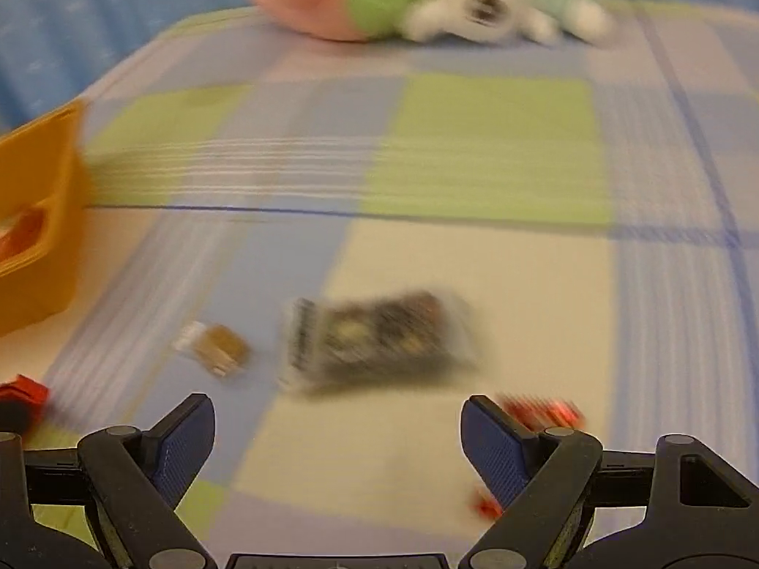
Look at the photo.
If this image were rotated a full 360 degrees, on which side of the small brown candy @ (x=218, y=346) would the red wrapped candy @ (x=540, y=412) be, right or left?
Right.
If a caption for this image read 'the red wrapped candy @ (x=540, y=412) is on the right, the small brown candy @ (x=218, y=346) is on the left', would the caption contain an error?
No.
